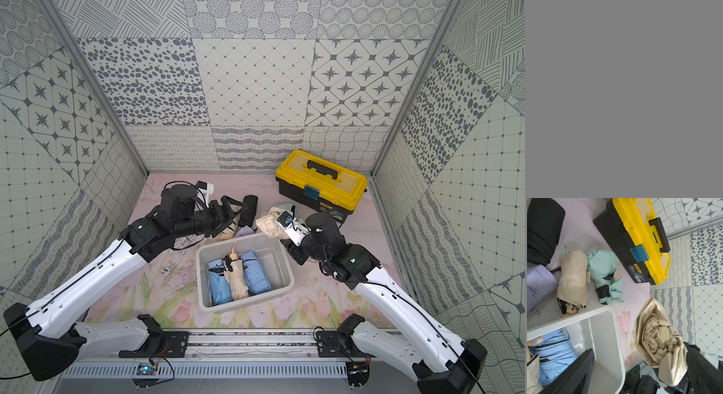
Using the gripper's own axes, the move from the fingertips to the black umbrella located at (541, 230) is 22.5 centimeters to the left, 9.5 centimeters up and 22.3 centimeters forward.
